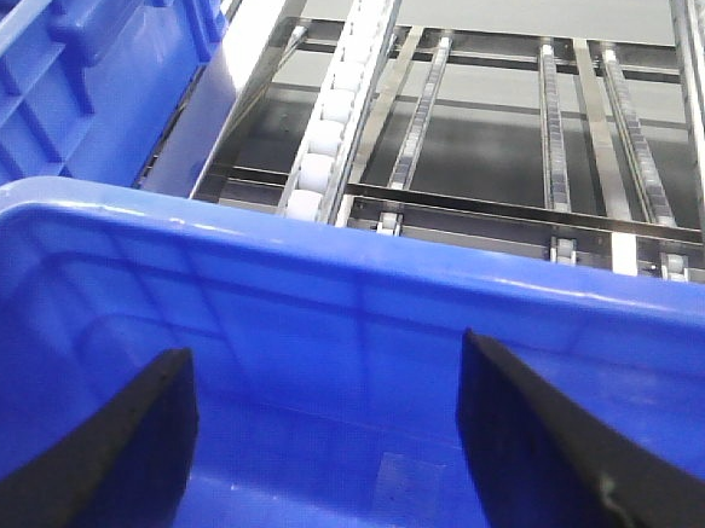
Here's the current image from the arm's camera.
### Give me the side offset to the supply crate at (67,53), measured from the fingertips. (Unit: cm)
14.0 to the left

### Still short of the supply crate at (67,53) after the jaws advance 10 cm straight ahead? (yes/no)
yes

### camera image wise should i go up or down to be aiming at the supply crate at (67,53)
up

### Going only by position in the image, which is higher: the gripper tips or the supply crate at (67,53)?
the supply crate at (67,53)

